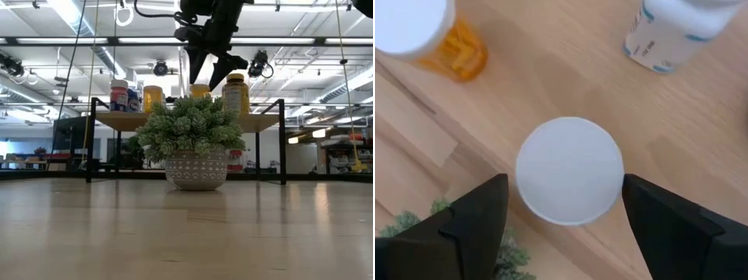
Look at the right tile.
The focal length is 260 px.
What does the white-capped bottle @ <569, 169> measure across in millimetres? A rough figure will do. Format: JSON Answer: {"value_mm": 44}
From this vantage point, how far off is the white-capped bottle @ <569, 169> in millimetres? A rough figure will do. Format: JSON Answer: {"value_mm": 104}
